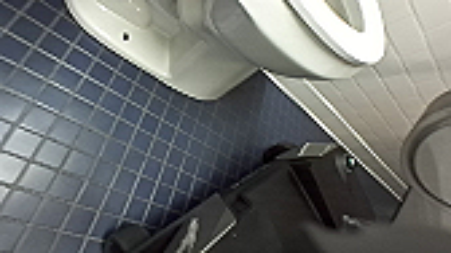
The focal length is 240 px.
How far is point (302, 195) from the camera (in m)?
0.599
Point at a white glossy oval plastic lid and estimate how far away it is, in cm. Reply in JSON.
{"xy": [358, 44], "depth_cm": 42.2}
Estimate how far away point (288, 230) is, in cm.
52.5
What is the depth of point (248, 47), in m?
0.412
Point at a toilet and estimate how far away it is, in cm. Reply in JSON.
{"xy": [199, 41], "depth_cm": 57.5}
